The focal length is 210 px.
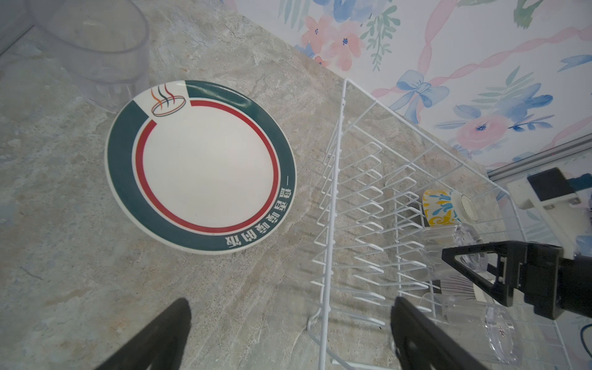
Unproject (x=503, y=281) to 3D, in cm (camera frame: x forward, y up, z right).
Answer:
(22.6, -9.4, 23.4)

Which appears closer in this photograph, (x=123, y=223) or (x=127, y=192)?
(x=127, y=192)

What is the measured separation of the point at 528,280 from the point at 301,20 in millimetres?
531

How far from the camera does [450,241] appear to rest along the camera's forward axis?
11.93 inches

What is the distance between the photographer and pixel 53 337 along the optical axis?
0.560 ft

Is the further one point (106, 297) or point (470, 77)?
point (470, 77)

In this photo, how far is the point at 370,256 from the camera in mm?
358

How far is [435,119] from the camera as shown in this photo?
0.61 metres

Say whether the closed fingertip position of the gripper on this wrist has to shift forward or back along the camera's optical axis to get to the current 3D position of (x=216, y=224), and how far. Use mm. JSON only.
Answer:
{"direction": "forward", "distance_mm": 130}

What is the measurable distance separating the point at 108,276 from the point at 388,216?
0.43 meters

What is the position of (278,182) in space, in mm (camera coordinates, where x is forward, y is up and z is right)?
(274, 9, -17)

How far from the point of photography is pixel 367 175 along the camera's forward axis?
430 mm

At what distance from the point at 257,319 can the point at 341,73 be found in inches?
20.70

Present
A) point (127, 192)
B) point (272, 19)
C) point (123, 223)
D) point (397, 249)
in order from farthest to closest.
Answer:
point (272, 19)
point (397, 249)
point (123, 223)
point (127, 192)

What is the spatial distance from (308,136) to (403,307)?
1.096 ft

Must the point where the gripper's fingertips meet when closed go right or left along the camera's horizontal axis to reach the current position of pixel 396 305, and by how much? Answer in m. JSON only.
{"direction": "right", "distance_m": 0.046}

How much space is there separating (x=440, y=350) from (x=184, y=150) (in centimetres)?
26.0

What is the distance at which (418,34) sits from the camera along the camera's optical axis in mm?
436

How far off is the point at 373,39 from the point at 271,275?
0.50m

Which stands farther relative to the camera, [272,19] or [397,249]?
[272,19]

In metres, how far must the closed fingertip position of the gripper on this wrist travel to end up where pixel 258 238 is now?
0.13

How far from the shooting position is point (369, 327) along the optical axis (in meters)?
0.31

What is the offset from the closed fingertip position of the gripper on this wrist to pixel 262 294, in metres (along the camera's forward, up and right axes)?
(0.161, -0.070, -0.034)

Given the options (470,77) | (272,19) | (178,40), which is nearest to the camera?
(178,40)

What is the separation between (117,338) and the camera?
0.613 ft

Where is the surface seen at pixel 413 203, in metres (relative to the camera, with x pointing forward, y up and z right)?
(0.467, -0.029, 0.278)

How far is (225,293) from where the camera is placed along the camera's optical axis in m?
0.24
